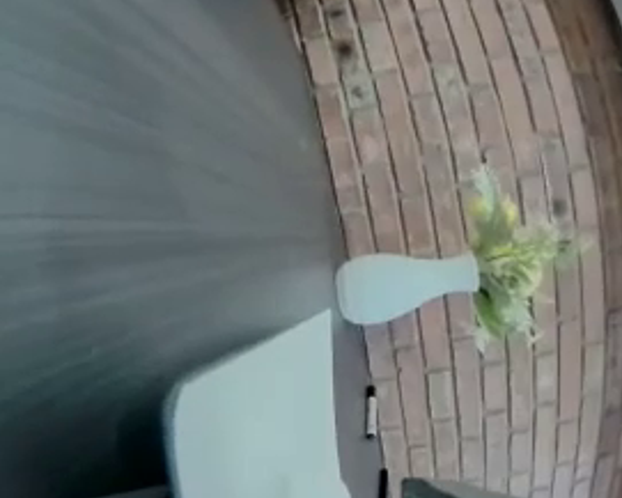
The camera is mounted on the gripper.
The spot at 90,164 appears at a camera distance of 0.10 m.
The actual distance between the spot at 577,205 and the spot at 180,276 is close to 0.77 m.
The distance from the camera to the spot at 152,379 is 0.10 m.
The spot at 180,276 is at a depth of 0.13 m.
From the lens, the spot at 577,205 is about 0.62 m away.
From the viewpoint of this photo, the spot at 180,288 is 0.13 m away.
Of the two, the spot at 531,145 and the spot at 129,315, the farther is the spot at 531,145.
